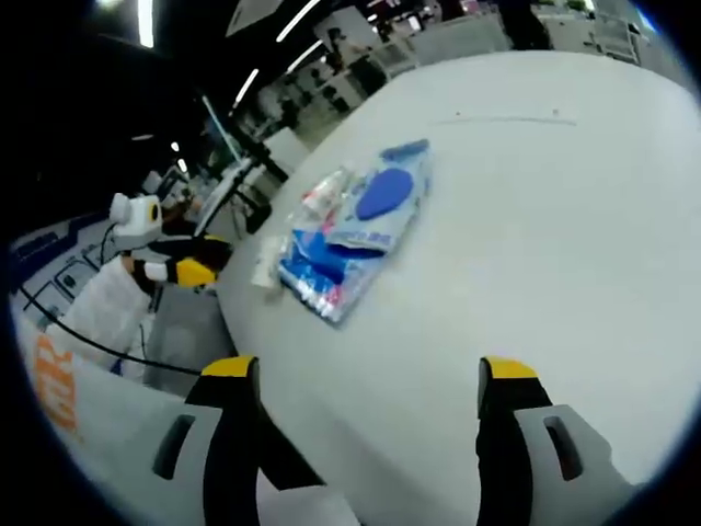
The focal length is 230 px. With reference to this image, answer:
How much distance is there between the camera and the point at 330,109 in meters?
3.84

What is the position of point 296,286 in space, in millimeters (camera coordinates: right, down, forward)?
(-86, 37, 287)

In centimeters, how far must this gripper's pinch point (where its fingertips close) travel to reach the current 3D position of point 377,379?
8.8

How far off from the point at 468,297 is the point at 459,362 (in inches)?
2.29

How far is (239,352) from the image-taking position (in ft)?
1.11

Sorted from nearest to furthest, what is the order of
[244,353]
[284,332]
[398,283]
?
1. [398,283]
2. [284,332]
3. [244,353]

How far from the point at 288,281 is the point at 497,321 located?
0.25 metres

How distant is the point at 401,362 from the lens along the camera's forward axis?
19.2cm

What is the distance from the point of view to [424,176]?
0.29 m

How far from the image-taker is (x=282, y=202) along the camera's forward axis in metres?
0.59

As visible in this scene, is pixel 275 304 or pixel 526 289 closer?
pixel 526 289

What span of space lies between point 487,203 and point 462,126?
203 millimetres

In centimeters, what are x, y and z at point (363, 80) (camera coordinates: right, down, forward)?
(-1.1, -269.7, 277.8)

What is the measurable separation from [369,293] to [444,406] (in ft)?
0.47

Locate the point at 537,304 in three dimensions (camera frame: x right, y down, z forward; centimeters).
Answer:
(14.2, 3.8, 14.8)

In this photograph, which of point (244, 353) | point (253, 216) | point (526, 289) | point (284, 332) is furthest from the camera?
point (253, 216)

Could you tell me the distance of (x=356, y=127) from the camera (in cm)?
62.5

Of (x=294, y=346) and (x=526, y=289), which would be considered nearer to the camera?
(x=526, y=289)

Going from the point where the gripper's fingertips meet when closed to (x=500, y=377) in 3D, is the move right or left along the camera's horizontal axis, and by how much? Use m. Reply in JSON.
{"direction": "right", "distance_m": 0.048}

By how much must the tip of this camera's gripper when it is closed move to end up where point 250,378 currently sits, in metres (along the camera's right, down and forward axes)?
(-0.058, -0.006, -0.051)

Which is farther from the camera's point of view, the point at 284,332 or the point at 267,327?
the point at 267,327

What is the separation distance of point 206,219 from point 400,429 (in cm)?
64.7

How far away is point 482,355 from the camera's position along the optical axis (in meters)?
0.15

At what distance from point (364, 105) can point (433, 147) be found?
57.5 centimetres

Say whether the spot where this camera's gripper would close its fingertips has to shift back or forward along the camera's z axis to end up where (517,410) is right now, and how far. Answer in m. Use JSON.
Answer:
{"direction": "back", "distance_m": 0.073}

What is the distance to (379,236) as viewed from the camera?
262mm

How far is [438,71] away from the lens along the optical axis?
603 millimetres
